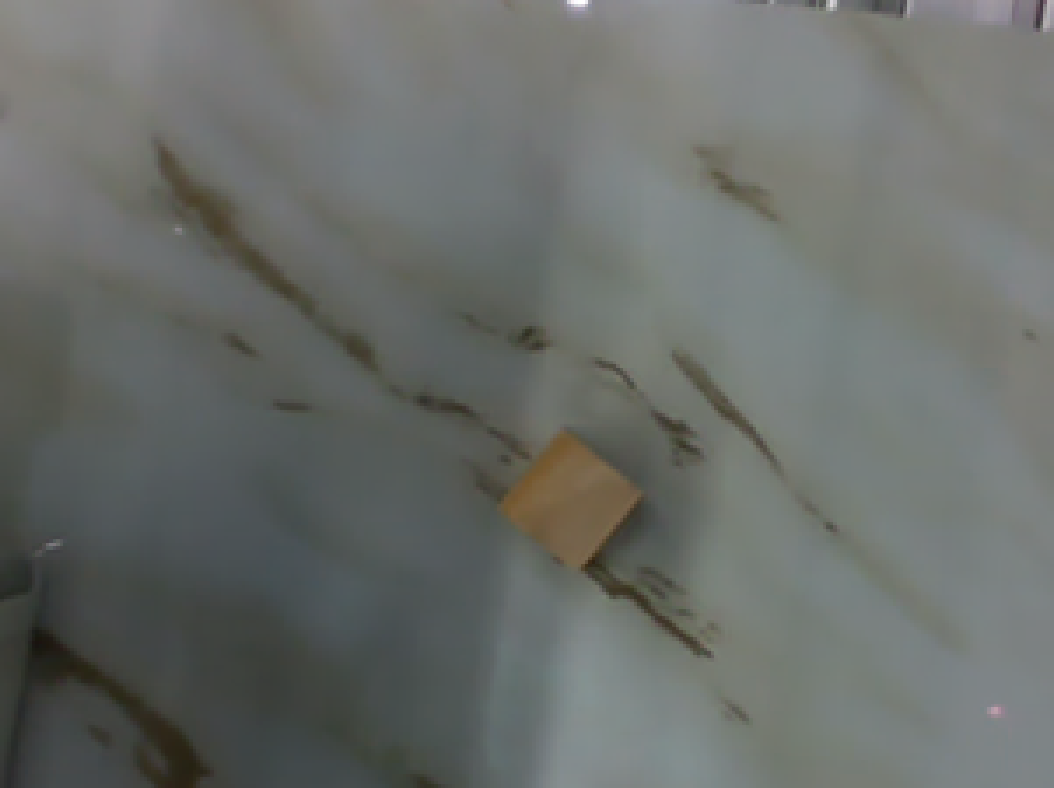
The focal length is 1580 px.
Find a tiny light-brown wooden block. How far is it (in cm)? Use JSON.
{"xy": [569, 502], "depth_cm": 44.4}
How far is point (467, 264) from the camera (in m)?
0.474
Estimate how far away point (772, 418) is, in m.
0.466
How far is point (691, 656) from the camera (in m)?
0.469
